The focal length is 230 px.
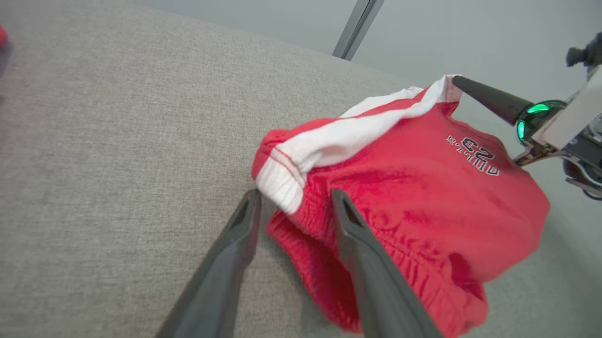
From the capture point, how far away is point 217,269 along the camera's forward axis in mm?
67

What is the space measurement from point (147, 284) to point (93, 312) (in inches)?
0.79

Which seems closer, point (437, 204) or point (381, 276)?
point (381, 276)

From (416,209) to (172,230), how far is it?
0.124 metres

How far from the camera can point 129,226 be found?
104 mm

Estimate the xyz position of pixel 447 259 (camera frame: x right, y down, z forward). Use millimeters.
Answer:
(71, 39, 110)

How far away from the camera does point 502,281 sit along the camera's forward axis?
17.8 centimetres

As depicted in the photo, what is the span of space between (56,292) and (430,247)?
15.8 cm

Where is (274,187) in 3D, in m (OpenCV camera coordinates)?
(-0.011, 0.003, 0.095)

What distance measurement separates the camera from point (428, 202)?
0.130m

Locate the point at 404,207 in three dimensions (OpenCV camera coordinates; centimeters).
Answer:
(5.4, 1.5, 12.2)

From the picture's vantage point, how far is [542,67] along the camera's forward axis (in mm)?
760

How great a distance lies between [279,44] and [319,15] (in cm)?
34.2

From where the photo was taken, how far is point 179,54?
0.628 ft

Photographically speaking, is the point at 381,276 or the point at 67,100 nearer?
the point at 381,276

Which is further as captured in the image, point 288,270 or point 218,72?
point 218,72

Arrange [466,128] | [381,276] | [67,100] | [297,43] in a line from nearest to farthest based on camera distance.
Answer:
[381,276] < [67,100] < [466,128] < [297,43]

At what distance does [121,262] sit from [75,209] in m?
0.033

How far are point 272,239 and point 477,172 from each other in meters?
0.194

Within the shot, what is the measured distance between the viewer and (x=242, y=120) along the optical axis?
170 millimetres

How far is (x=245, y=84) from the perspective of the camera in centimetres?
19.8

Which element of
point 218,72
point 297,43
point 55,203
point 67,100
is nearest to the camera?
point 55,203

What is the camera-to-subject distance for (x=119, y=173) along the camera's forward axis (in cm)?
11.5
